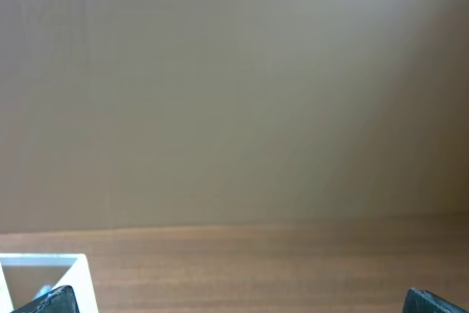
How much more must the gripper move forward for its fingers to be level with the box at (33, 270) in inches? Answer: about 8.4 inches
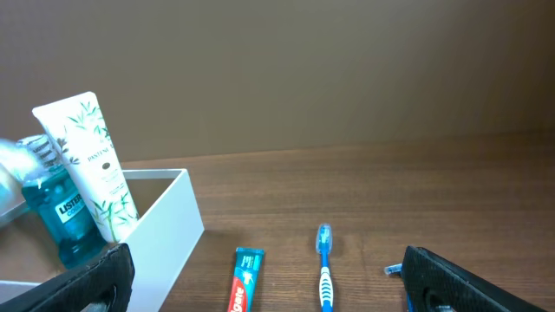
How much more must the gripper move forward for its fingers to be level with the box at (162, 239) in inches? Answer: about 6.5 inches
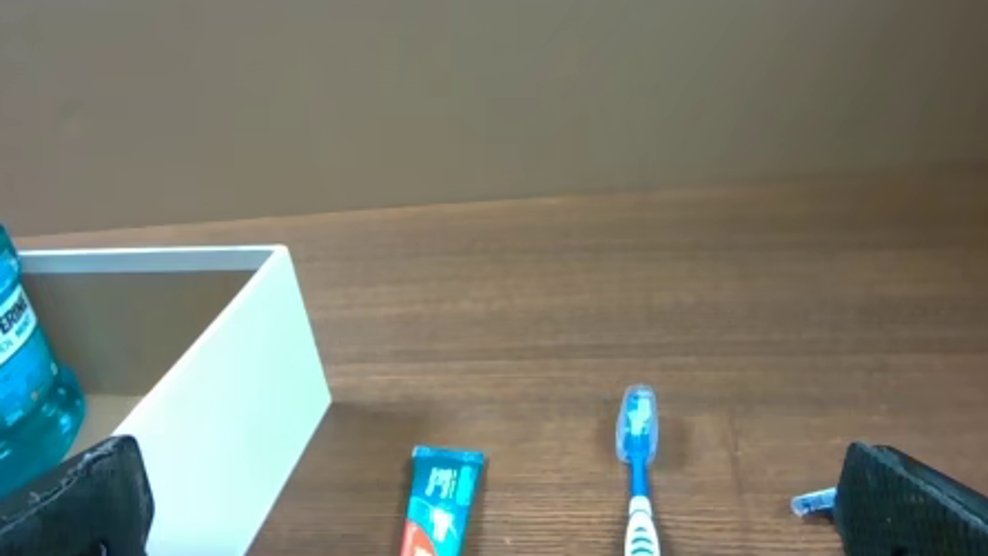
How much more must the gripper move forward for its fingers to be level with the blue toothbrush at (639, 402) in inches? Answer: about 8.0 inches
